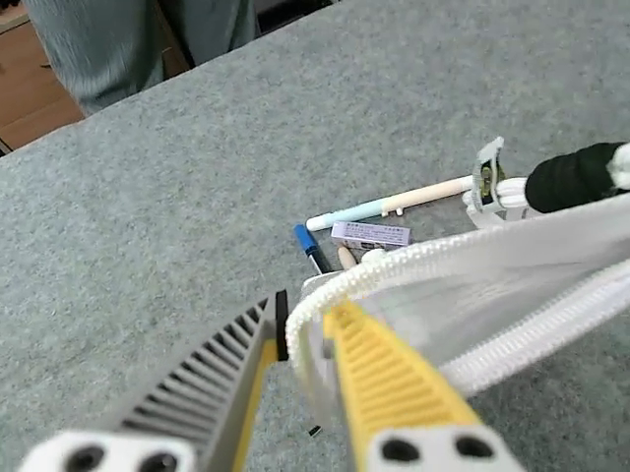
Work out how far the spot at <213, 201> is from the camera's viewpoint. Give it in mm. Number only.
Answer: 413
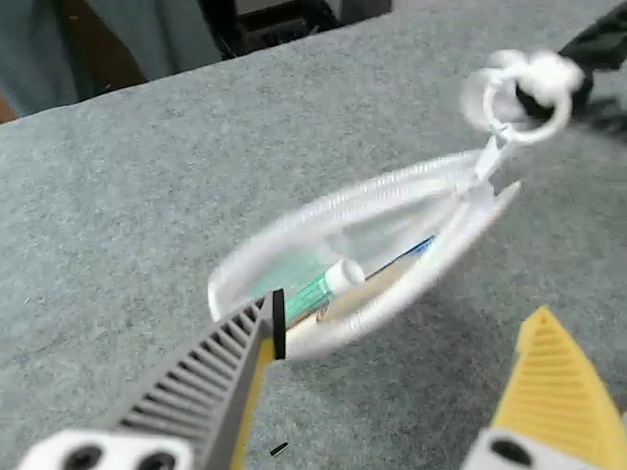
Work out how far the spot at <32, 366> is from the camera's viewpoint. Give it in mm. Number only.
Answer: 343
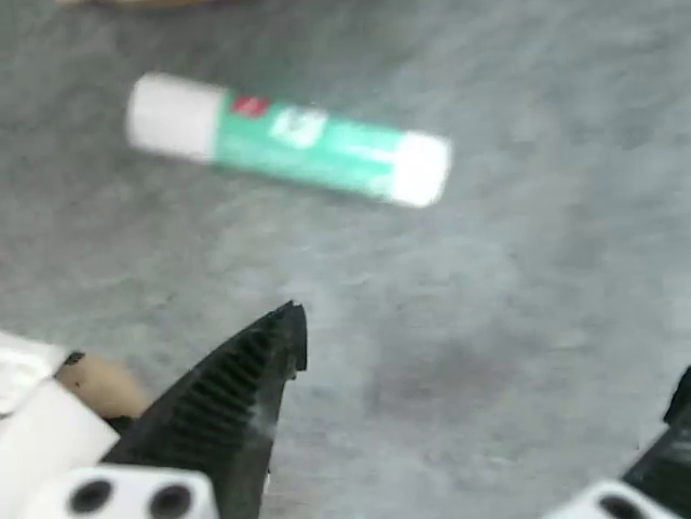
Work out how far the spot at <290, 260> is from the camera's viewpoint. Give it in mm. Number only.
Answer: 156
